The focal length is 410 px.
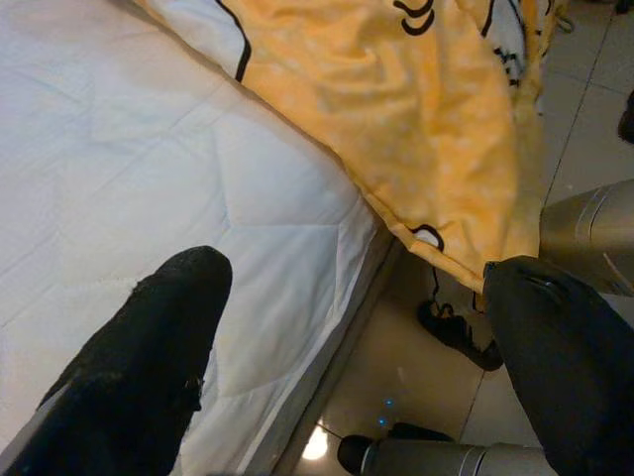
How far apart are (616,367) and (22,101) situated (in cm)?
40.4

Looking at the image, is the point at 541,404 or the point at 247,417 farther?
the point at 247,417

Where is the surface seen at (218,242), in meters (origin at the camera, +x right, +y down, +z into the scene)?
(-0.071, 0.003, 0.281)

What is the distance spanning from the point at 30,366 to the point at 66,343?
0.88 inches

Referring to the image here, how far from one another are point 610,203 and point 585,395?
340 mm

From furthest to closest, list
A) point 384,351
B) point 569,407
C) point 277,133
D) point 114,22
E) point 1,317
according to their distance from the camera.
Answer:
point 384,351, point 114,22, point 277,133, point 1,317, point 569,407

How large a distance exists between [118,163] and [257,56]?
0.131 metres

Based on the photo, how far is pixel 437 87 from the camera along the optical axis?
1.196ft

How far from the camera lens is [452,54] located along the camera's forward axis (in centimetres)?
36.7

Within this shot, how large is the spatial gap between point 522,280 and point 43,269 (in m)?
0.286

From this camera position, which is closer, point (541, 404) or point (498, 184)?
point (541, 404)

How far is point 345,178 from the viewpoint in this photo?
12.95 inches

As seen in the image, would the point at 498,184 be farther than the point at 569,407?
Yes

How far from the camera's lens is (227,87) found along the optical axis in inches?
12.72

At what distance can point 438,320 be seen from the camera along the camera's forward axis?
85.1cm

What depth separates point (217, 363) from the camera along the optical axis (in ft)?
0.878

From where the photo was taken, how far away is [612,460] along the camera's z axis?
2.41 inches

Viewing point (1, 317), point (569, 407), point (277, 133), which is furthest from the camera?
point (277, 133)

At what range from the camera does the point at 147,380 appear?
0.063m

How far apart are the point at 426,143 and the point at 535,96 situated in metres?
0.168

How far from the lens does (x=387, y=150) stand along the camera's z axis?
1.090ft

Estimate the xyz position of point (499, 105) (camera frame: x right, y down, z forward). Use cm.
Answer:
(16.7, -12.3, 37.5)

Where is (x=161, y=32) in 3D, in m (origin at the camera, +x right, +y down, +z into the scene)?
(-0.137, -0.177, 0.346)
